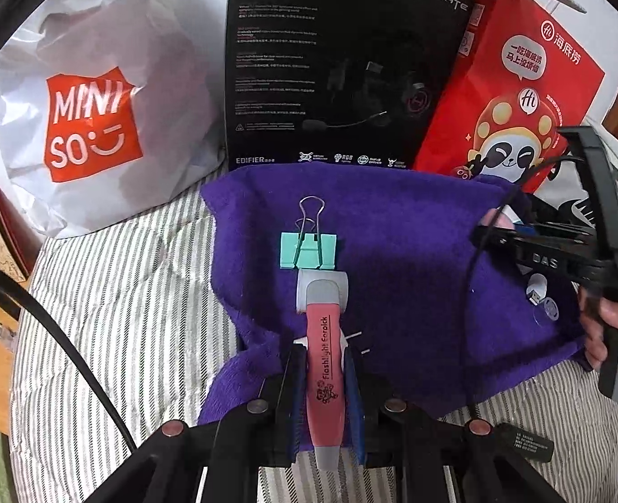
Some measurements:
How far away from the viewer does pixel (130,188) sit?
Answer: 0.193 metres
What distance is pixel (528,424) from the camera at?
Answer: 0.142 metres
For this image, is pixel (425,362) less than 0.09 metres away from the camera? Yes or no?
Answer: no
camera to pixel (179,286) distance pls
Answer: 0.196 metres
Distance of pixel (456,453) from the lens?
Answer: 0.054 metres
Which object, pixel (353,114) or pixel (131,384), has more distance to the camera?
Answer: pixel (353,114)
